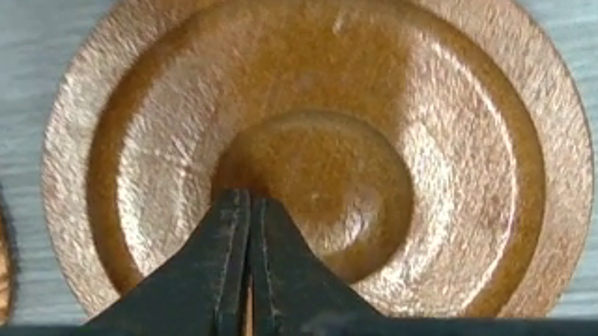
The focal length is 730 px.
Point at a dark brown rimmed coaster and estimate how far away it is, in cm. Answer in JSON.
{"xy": [341, 71], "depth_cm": 13.9}
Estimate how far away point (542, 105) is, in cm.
13.6
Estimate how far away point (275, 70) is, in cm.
13.9
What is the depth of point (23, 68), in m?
0.150
